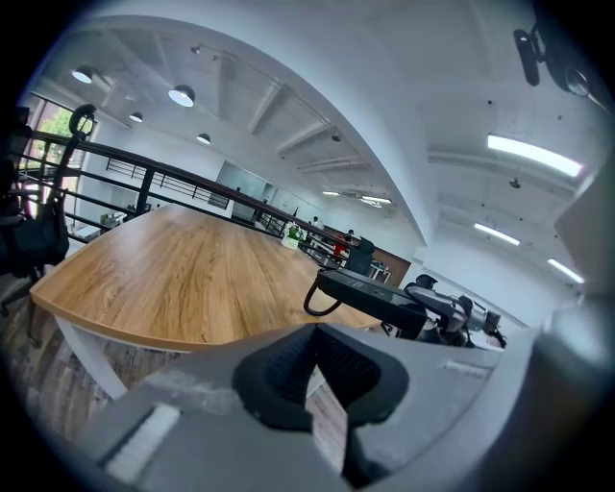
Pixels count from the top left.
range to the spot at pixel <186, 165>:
407 cm
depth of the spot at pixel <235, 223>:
106 cm
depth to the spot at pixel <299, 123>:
329 cm
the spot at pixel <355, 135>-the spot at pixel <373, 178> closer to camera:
the spot at pixel <355, 135>
